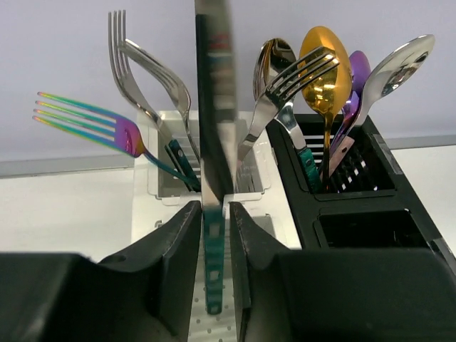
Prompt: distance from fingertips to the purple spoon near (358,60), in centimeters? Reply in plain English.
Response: The purple spoon near (358,60) is located 19.6 centimeters from the end effector's fingertips.

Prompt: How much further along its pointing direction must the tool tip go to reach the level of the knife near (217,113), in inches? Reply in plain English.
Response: The approach depth from the fingertips to the knife near (217,113) is about 0.3 inches.

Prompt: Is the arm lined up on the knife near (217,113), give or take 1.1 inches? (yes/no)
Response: No.

